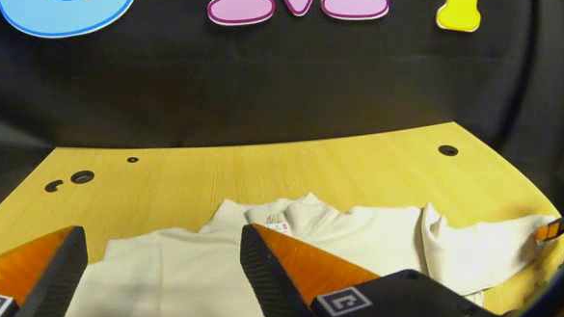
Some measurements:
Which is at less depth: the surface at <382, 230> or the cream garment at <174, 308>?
the cream garment at <174, 308>
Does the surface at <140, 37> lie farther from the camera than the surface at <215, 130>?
no
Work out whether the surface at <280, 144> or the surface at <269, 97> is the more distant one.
the surface at <280, 144>
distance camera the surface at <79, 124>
approx. 57.6 centimeters
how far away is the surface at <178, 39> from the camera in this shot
approx. 48.4 centimeters
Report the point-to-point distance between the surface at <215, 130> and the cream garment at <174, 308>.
approx. 45.0 centimeters
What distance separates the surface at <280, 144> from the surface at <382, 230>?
approx. 35.3 centimeters
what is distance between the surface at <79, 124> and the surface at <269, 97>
approx. 42.9 centimeters
